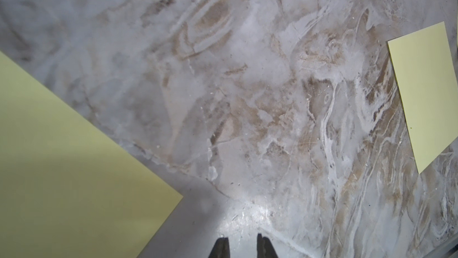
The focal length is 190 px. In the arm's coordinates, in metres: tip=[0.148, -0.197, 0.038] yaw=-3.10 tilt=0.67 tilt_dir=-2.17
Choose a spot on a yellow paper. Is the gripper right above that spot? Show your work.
Yellow paper: pixel (76, 206)
Where the gripper would land: (225, 222)
Error right in the image ≈ -0.077 m
Error up in the image ≈ 0.018 m
Image right, in the arm's axes = (cos(yaw), sin(yaw)) = (cos(-3.10), sin(-3.10)) = (-0.999, -0.042)
Image up, in the arm's axes = (-sin(yaw), cos(yaw)) = (0.042, -0.999)
Move = error right × image right + error up × image up = -0.077 × (-0.999, -0.042) + 0.018 × (0.042, -0.999) = (0.078, -0.015) m
Target = tip + move = (0.148, -0.197) + (0.078, -0.015) = (0.226, -0.212) m
Distance to move = √(0.078² + (-0.015)²) = 0.079 m
Lined up (within 0.02 m)? 0.079 ≥ 0.02, so no
